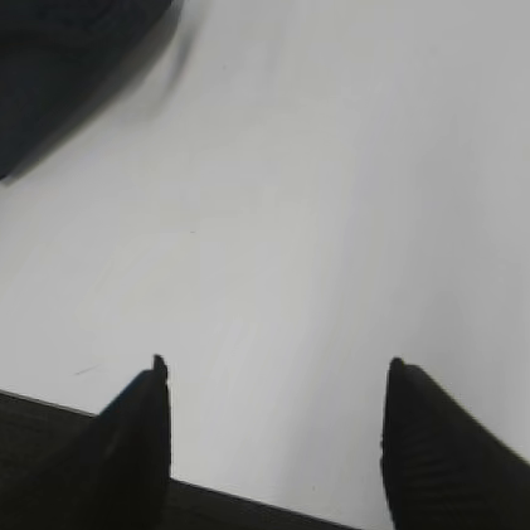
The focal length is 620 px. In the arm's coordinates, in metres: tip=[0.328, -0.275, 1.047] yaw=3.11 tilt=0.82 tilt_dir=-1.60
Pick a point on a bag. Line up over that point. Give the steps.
Bag: at (4, 76)
Where the gripper would land: (269, 493)
Error right in the picture ≈ -0.163 m
Error up in the picture ≈ 0.243 m
Picture right, in the arm's axes = (cos(yaw), sin(yaw)) = (cos(3.11), sin(3.11)) = (-1.000, 0.032)
Picture up, in the arm's axes = (-sin(yaw), cos(yaw)) = (-0.032, -1.000)
Move = error right × picture right + error up × picture up = -0.163 × (-1.000, 0.032) + 0.243 × (-0.032, -1.000) = (0.155, -0.248) m
Goal = tip + move = (0.328, -0.275) + (0.155, -0.248) = (0.483, -0.523) m
Distance to move = √(0.155² + (-0.248)²) = 0.292 m
Lined up to begin with (within 0.02 m)? 0.292 ≥ 0.02, so no
